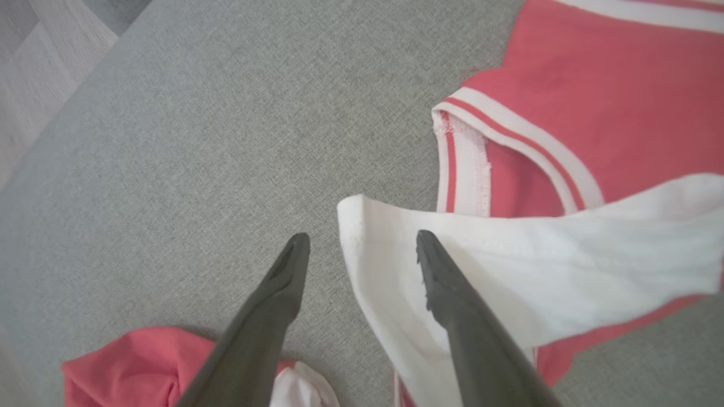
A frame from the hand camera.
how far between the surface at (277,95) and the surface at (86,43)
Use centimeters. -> 86.5 cm
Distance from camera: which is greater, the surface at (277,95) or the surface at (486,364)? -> the surface at (277,95)
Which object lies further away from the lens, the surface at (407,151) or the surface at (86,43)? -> the surface at (86,43)
